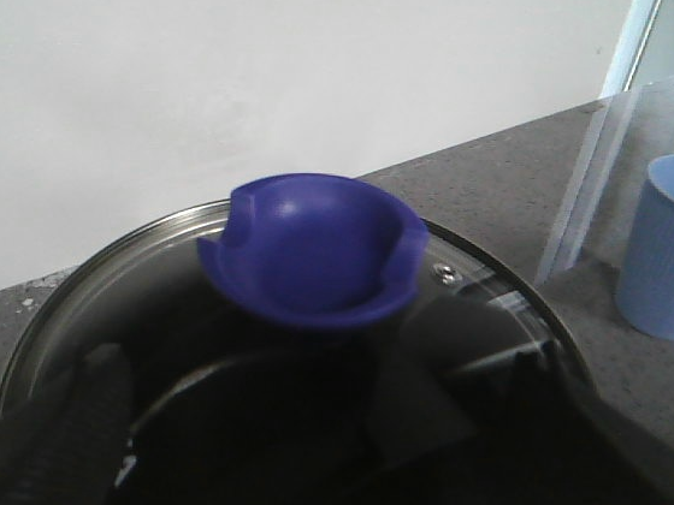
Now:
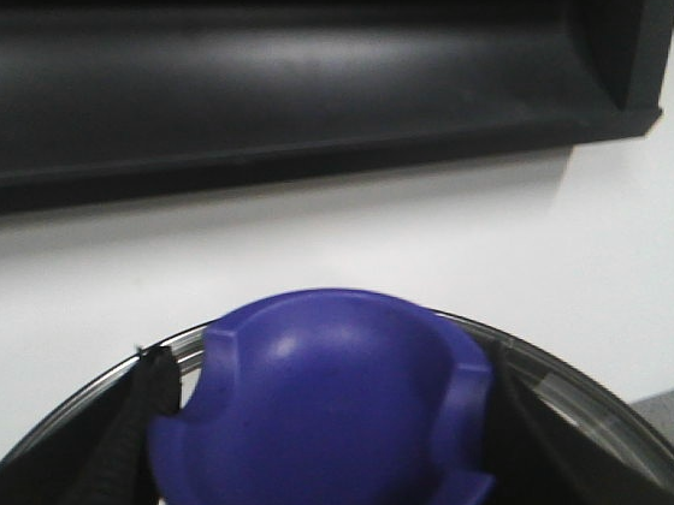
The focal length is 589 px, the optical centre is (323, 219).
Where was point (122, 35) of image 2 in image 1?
out of view
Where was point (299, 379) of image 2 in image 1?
moved
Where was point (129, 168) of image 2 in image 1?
out of view
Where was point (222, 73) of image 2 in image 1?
out of view
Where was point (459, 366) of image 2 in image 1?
on the gripper
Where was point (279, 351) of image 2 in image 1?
moved
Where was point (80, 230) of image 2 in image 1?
out of view
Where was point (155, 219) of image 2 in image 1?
out of view
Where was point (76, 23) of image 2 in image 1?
out of view
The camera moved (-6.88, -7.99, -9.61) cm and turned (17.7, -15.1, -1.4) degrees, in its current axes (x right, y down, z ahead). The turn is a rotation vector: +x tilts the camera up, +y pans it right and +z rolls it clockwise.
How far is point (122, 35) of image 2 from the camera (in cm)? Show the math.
Same point in image 1: out of view, so can't triangulate
Depth ~ 34.1 cm
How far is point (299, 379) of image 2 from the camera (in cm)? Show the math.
Same point in image 1: it moved, so can't triangulate
Depth ~ 11.0 cm
